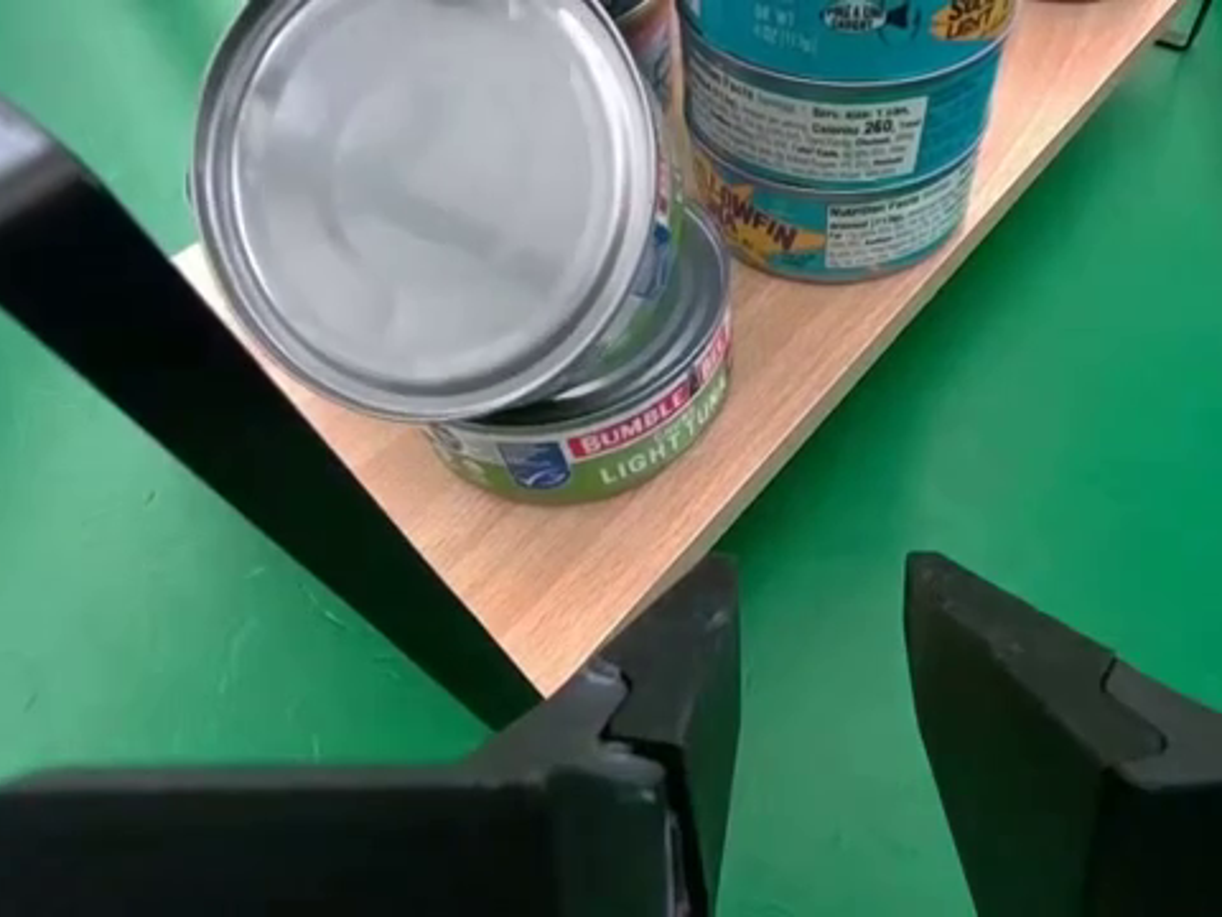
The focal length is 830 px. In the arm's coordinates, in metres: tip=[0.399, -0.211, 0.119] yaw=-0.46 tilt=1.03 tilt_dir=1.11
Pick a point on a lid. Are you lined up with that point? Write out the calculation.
Lid: pixel (696, 291)
Spot straight below the gripper: (773, 834)
Gap right in the picture ≈ -0.020 m
Gap up in the picture ≈ 0.098 m
Picture right, in the arm's axes = (cos(yaw), sin(yaw)) = (cos(-0.46), sin(-0.46)) = (0.896, -0.444)
Picture up, in the arm's axes = (-sin(yaw), cos(yaw)) = (0.444, 0.896)
Move = gap right × picture right + gap up × picture up = -0.020 × (0.896, -0.444) + 0.098 × (0.444, 0.896) = (0.026, 0.097) m
Goal = tip + move = (0.399, -0.211) + (0.026, 0.097) = (0.425, -0.114) m
Length of the move = √(0.026² + 0.097²) = 0.100 m
Lined up (within 0.02 m)? 0.100 ≥ 0.02, so no
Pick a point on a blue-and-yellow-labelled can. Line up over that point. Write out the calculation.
Blue-and-yellow-labelled can: pixel (826, 238)
Spot straight below the gripper: (773, 834)
Gap right in the picture ≈ 0.013 m
Gap up in the picture ≈ 0.133 m
Picture right, in the arm's axes = (cos(yaw), sin(yaw)) = (cos(-0.46), sin(-0.46)) = (0.896, -0.444)
Picture up, in the arm's axes = (-sin(yaw), cos(yaw)) = (0.444, 0.896)
Move = gap right × picture right + gap up × picture up = 0.013 × (0.896, -0.444) + 0.133 × (0.444, 0.896) = (0.071, 0.113) m
Goal = tip + move = (0.399, -0.211) + (0.071, 0.113) = (0.470, -0.098) m
Length of the move = √(0.071² + 0.113²) = 0.133 m
Lined up to begin with (within 0.02 m)? 0.133 ≥ 0.02, so no
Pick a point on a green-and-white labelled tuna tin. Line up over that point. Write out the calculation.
Green-and-white labelled tuna tin: pixel (436, 194)
Spot straight below the gripper: (773, 834)
Gap right in the picture ≈ -0.065 m
Gap up in the picture ≈ 0.078 m
Picture right, in the arm's axes = (cos(yaw), sin(yaw)) = (cos(-0.46), sin(-0.46)) = (0.896, -0.444)
Picture up, in the arm's axes = (-sin(yaw), cos(yaw)) = (0.444, 0.896)
Move = gap right × picture right + gap up × picture up = -0.065 × (0.896, -0.444) + 0.078 × (0.444, 0.896) = (-0.024, 0.099) m
Goal = tip + move = (0.399, -0.211) + (-0.024, 0.099) = (0.375, -0.112) m
Length of the move = √((-0.024)² + 0.099²) = 0.102 m
Lined up to begin with (within 0.02 m)? 0.102 ≥ 0.02, so no
